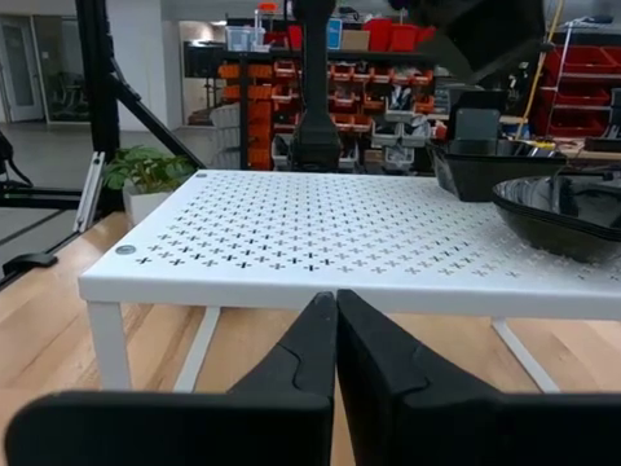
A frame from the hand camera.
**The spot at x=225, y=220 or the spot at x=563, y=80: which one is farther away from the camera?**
The spot at x=563, y=80

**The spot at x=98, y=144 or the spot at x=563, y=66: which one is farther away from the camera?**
The spot at x=563, y=66

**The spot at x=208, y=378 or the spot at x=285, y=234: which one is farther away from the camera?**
The spot at x=208, y=378

